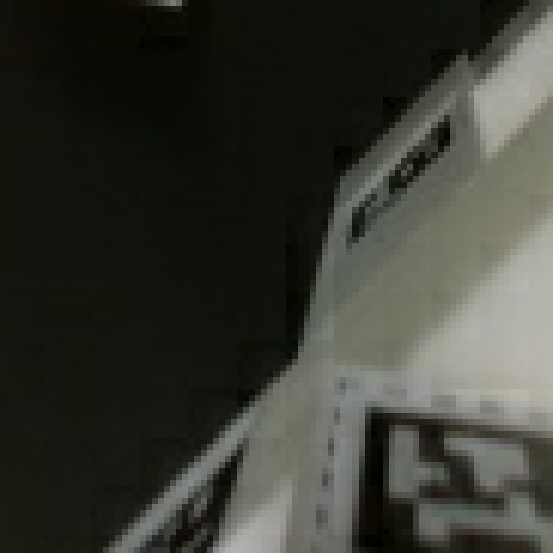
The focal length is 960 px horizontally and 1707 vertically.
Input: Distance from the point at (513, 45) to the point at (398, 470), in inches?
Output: Approximately 3.8 in.
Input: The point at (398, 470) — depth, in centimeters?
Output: Approximately 8.2 cm.
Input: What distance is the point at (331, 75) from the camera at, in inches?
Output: Approximately 7.8 in.
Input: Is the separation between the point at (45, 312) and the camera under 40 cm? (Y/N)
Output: Y.
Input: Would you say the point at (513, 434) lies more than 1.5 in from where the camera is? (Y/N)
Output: Y.
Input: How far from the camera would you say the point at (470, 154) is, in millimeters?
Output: Approximately 136 mm.
